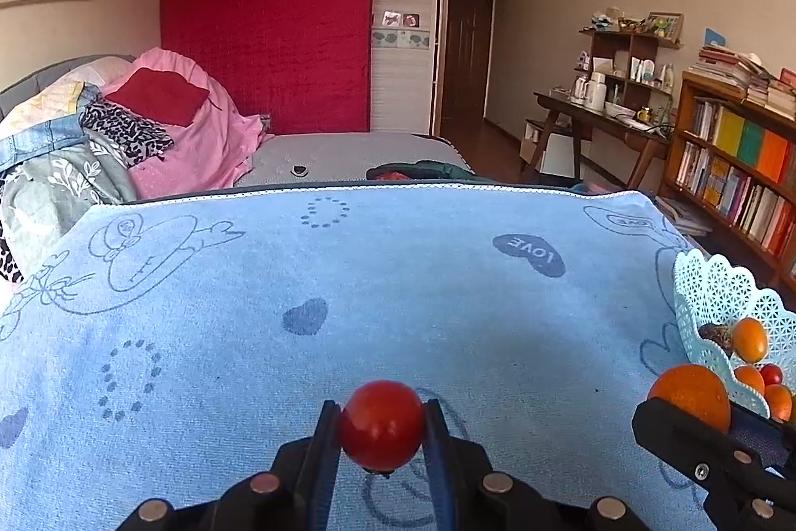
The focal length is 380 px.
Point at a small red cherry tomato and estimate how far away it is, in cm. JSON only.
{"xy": [381, 425], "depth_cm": 10.7}
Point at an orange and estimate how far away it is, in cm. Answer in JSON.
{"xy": [690, 395], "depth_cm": 9.6}
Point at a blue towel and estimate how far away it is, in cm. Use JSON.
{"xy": [275, 352], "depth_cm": 22.8}
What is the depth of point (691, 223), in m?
1.23
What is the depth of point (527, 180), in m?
2.67
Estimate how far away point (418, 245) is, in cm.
33.1
